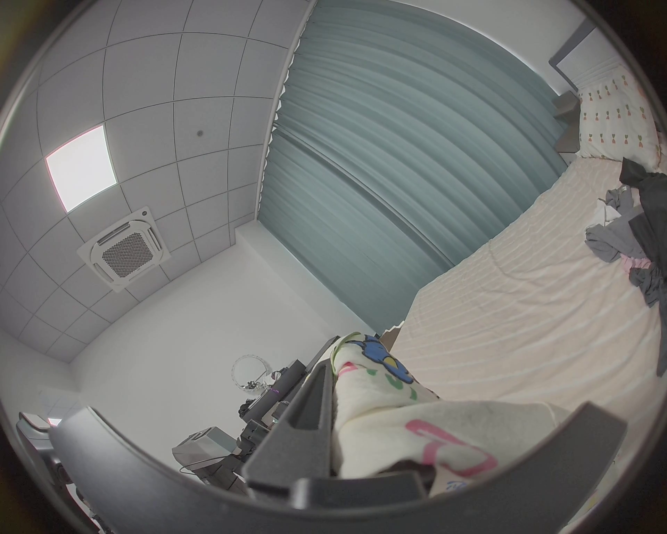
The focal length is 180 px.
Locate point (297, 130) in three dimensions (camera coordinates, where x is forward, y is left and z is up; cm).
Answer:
(170.0, 39.8, 152.7)

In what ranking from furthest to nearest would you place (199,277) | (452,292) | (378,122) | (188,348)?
(199,277) → (188,348) → (378,122) → (452,292)

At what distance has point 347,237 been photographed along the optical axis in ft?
6.849

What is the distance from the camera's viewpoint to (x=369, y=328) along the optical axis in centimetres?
277.7

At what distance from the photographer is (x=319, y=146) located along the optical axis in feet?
5.471

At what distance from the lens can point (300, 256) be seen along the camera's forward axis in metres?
2.844

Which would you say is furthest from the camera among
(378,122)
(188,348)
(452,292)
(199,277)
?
(199,277)

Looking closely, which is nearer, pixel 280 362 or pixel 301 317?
pixel 280 362

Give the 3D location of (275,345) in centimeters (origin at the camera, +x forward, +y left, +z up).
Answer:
(241.3, 82.6, -113.4)

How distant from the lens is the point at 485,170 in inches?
38.10

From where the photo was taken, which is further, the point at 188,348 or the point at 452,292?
the point at 188,348

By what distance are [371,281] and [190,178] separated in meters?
2.457

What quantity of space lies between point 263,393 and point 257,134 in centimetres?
329.9

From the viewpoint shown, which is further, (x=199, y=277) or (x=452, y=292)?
(x=199, y=277)

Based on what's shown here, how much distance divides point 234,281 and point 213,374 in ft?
4.707

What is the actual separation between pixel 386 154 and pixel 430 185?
46.4 cm

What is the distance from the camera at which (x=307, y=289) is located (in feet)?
8.918

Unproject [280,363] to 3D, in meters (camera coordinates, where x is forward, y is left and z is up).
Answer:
(2.304, 0.742, -1.357)

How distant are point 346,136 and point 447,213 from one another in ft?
3.771

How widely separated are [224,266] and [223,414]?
7.300 feet

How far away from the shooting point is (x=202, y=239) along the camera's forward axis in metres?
2.330

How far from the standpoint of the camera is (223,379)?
75.30 inches

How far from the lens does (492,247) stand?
916 millimetres
